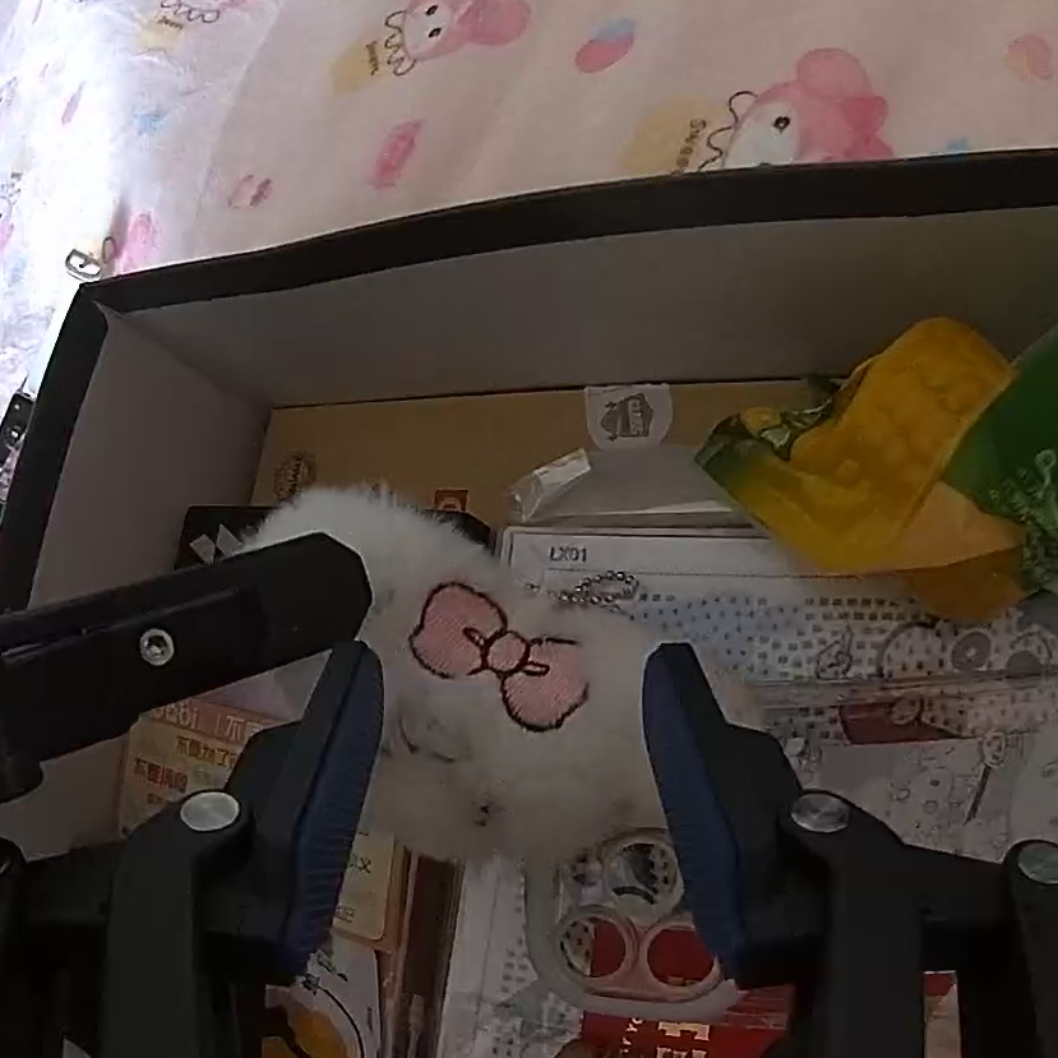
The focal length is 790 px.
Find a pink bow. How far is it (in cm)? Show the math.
Position in the image: (465, 636)
Endpoints: (421, 616), (582, 702)
Apparent size = sqrt((582 - 421)^2 + (702 - 616)^2) = 183 px
True size: about 3.4 cm
Depth = focal length * true size / apparent size = 790 * 3.4 / 183 = 14.7 cm
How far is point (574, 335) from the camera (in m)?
0.193
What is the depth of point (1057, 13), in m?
0.199
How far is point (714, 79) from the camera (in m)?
0.254
